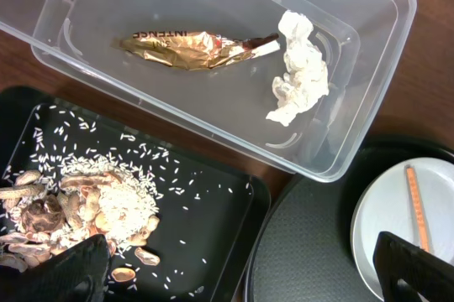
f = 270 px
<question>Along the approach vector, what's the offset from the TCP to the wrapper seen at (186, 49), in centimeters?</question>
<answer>Roughly 22.5 cm</answer>
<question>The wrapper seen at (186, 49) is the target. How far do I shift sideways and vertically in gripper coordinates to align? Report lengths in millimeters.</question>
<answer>59 mm left, 44 mm up</answer>
